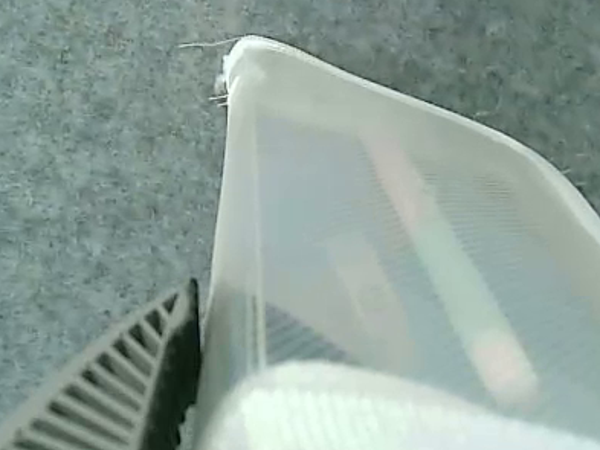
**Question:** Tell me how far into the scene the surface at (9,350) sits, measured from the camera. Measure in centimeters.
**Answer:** 25.2

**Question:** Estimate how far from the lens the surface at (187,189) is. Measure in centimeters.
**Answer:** 27.0

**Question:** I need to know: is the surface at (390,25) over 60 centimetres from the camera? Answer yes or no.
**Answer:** No

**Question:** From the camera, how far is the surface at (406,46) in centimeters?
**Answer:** 29.8

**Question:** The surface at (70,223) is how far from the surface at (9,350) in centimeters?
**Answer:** 5.1

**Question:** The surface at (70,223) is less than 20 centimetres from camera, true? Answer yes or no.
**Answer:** No

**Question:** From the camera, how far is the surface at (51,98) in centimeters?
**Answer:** 26.4

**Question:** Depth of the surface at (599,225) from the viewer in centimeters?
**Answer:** 29.9

